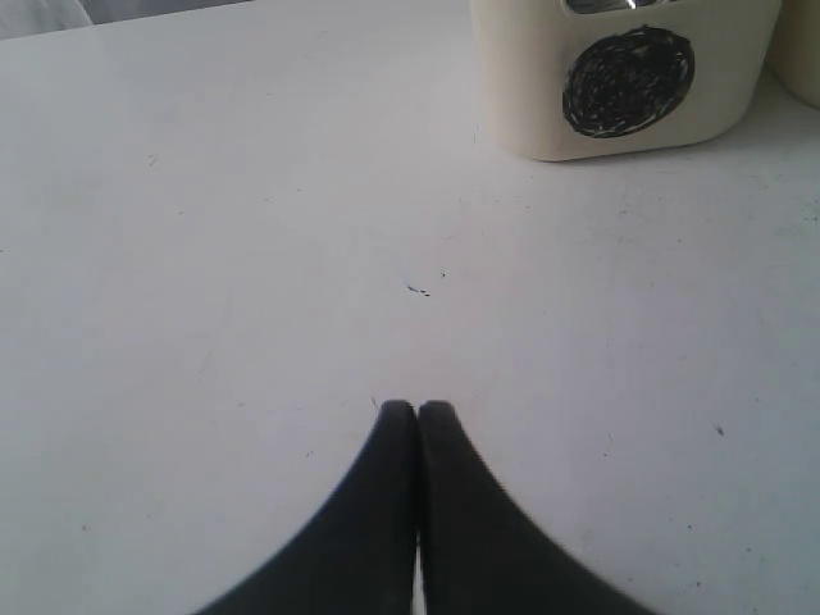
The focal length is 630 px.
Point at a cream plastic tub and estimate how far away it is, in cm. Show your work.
Location: (659, 76)
Edge pixels: (484, 80), (756, 80)
Size in pixels = 756 - 484 = 272 px
True size ≈ 14.4 cm
Depth = focal length * true size / size in pixels = 630 * 14.4 / 272 = 33.4 cm
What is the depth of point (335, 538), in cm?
7.3
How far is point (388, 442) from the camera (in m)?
0.097
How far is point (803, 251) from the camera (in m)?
0.300
